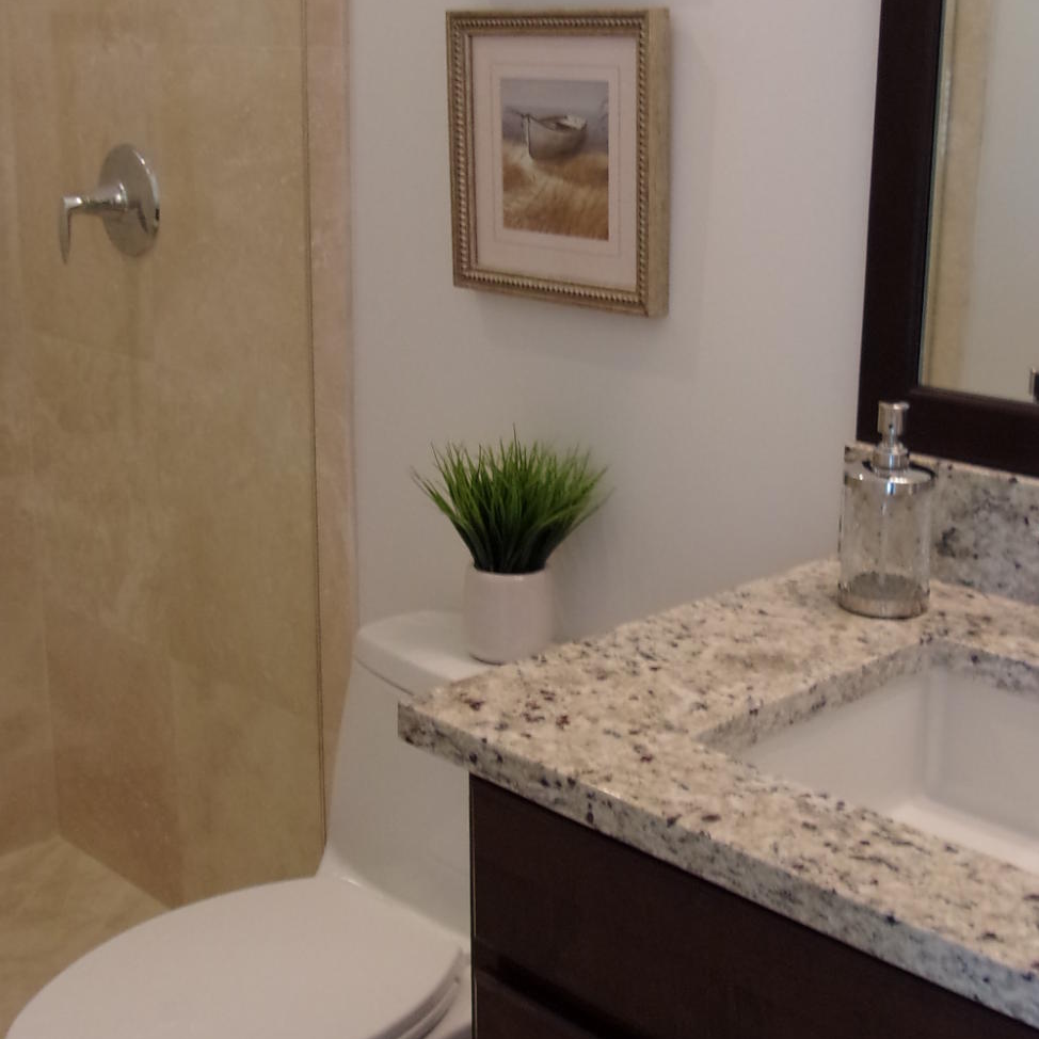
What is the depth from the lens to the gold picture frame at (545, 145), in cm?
183.0
